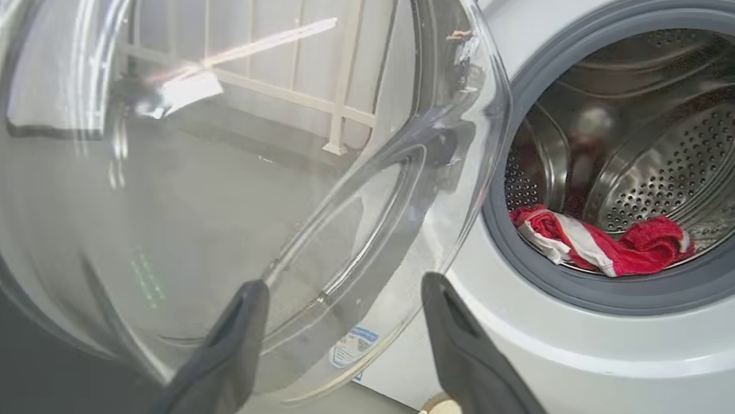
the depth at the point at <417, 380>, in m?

about 0.555 meters

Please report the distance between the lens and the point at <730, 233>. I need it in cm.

about 40.6 centimeters

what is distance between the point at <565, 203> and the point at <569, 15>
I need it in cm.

about 39.5 centimeters

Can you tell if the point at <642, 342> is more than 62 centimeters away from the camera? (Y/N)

N

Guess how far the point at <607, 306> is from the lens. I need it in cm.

about 44.1 centimeters

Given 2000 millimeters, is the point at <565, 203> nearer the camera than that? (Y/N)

Y

